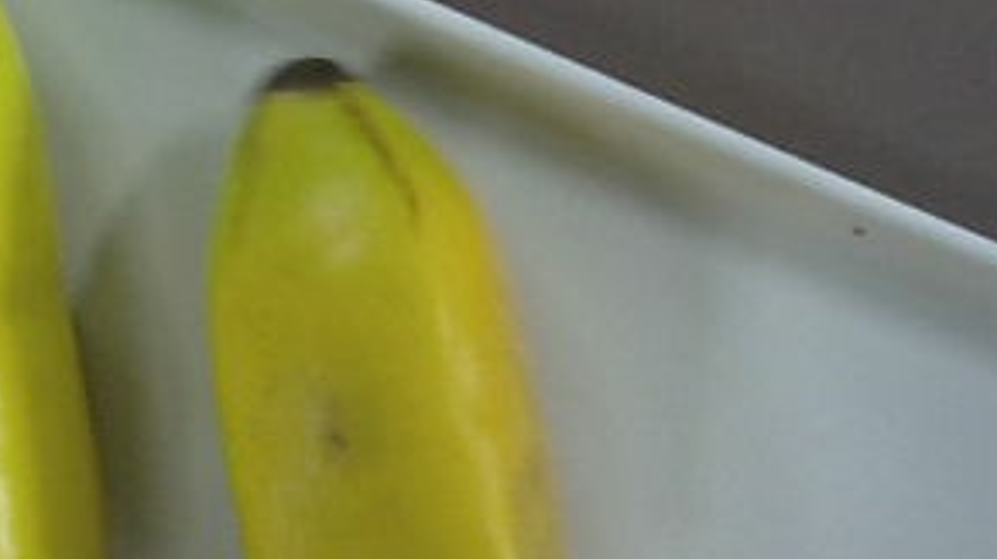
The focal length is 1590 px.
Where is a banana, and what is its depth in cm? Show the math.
Pixel: (392, 478)
Opposite edges: (239, 505), (542, 447)
Apparent span = sqrt((542 - 239)^2 + (505 - 447)^2) = 309 px
True span: about 3.4 cm
Distance = focal length * true span / apparent span = 1590 * 3.4 / 309 = 17.5 cm
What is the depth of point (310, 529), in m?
0.169
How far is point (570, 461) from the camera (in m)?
0.200
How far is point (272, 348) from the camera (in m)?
0.172
